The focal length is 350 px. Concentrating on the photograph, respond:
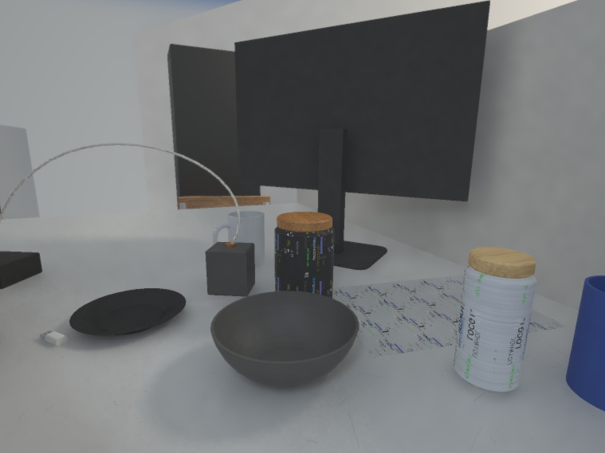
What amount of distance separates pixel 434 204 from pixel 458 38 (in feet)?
1.11

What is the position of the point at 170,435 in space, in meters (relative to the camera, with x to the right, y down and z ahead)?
(-0.112, 0.178, 0.301)

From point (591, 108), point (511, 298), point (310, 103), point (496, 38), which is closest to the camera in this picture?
point (511, 298)

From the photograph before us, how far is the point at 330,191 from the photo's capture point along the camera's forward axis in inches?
30.00

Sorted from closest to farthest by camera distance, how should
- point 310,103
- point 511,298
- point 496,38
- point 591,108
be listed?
1. point 511,298
2. point 591,108
3. point 496,38
4. point 310,103

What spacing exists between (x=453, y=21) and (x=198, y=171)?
152.6 cm

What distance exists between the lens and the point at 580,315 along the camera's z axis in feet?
1.15

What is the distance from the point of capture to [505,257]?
33.8 cm

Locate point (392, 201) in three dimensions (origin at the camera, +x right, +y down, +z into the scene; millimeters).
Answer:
(243, -67, 939)

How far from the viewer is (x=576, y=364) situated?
35.1cm

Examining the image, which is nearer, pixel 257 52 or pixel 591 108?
pixel 591 108

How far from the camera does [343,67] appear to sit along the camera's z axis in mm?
724

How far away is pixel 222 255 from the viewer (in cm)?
56.4

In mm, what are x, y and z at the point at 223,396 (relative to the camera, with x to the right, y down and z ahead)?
(-77, 168, 347)

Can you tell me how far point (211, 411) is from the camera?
1.073ft

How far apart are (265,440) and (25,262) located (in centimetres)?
59.6

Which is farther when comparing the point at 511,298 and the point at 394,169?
the point at 394,169

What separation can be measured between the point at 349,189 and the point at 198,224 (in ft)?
1.80

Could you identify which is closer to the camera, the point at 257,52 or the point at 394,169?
the point at 394,169

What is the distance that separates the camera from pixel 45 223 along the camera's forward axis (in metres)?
1.10

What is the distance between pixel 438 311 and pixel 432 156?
30.3cm

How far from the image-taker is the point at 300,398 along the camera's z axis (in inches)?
13.58

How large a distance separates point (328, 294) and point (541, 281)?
373mm
